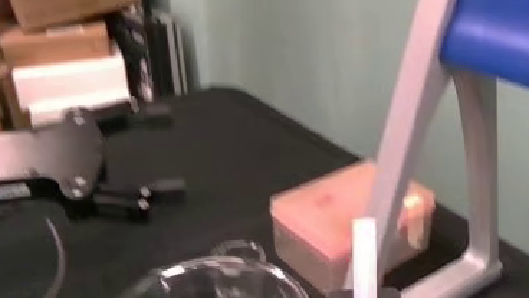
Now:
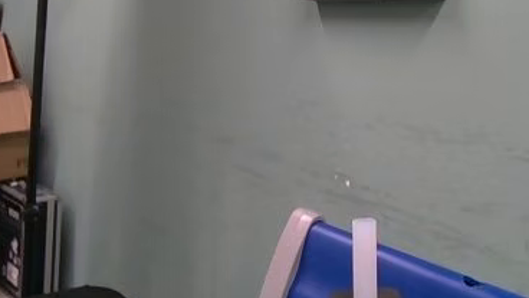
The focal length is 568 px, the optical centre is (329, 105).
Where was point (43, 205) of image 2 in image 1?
[163, 26]
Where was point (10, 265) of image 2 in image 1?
[143, 85]
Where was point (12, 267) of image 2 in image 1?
[145, 86]
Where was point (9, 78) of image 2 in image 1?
out of view
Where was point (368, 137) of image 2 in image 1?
out of view
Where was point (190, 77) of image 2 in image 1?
out of view
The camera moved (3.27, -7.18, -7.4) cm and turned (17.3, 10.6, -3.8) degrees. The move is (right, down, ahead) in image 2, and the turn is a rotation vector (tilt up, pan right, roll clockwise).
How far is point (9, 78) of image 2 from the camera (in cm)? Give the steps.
In image 1: out of view, so can't triangulate
Depth ≈ 168.8 cm
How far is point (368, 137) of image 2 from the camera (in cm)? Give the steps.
In image 1: out of view, so can't triangulate
Depth ≈ 86.6 cm
